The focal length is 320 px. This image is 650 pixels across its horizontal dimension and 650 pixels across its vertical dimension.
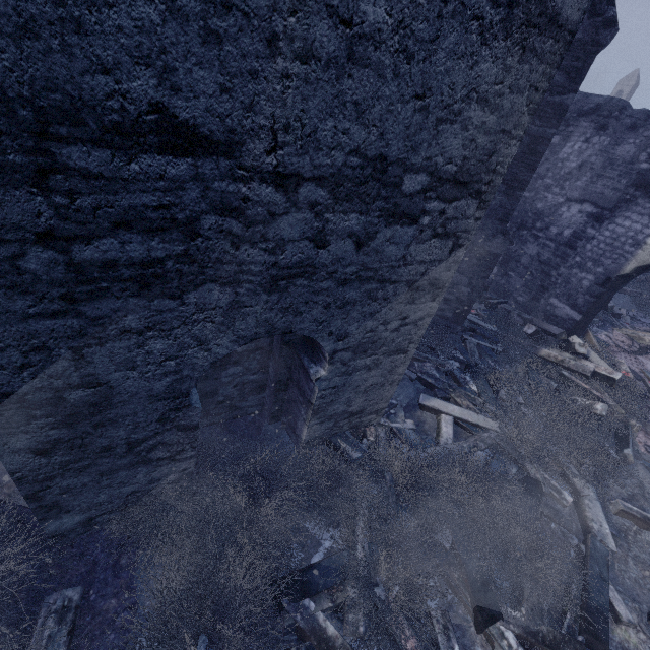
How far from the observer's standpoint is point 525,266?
7.74 meters

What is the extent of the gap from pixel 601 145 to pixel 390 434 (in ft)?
23.0

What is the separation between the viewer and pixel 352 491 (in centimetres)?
341

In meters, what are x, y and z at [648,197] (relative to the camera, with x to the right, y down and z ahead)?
(5.70, -2.25, 5.73)

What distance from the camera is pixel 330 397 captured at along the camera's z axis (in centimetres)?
336

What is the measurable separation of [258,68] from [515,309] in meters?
7.86

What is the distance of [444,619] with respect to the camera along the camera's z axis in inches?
109

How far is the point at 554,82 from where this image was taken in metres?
4.50

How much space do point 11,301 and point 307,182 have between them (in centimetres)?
153

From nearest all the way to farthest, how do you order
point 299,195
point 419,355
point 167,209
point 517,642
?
point 167,209
point 299,195
point 517,642
point 419,355

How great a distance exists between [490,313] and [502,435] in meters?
3.63

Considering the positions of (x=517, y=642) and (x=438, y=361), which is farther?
(x=438, y=361)

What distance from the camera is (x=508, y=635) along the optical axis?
2777mm

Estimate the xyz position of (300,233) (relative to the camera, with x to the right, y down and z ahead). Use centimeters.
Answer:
(-15, -56, 198)

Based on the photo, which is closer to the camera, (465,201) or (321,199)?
(321,199)

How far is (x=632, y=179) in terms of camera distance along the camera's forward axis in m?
5.90

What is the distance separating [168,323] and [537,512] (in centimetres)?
428

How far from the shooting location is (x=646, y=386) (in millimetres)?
7020

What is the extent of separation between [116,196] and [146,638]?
2.89 metres

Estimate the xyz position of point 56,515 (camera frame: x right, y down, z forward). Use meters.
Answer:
(-2.05, 1.45, 2.48)

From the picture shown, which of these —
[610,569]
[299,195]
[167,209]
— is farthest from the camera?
[610,569]

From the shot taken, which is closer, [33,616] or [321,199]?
[321,199]

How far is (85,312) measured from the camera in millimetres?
1664
